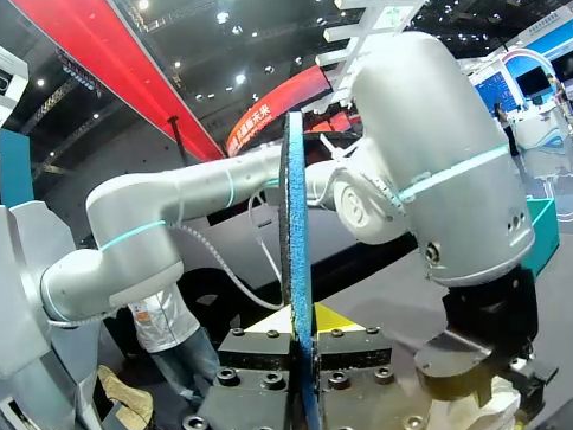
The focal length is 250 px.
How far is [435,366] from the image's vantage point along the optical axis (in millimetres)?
135

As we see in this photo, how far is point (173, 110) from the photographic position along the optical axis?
562.5 centimetres

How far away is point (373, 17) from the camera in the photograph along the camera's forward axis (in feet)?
15.077

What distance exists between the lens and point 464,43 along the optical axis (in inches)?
207.04

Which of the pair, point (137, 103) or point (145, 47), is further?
point (137, 103)

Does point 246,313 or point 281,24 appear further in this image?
point 281,24

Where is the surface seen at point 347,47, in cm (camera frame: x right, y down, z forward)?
(157.7, -457.4, 562.7)

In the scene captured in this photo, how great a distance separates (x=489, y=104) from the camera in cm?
443.0

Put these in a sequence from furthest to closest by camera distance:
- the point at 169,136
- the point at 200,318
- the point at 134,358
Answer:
the point at 169,136
the point at 134,358
the point at 200,318

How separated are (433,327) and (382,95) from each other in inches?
22.09

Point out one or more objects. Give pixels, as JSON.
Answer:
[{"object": "long red banner", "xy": [98, 49]}]

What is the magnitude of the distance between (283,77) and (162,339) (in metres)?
6.730

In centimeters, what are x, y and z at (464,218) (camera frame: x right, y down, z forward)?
(10.6, 0.2, 12.2)

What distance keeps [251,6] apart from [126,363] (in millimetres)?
7228

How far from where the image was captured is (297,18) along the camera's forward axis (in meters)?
4.530

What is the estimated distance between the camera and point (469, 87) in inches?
4.83

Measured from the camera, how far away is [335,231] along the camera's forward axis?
2.639 m

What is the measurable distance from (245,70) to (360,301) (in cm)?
634.7
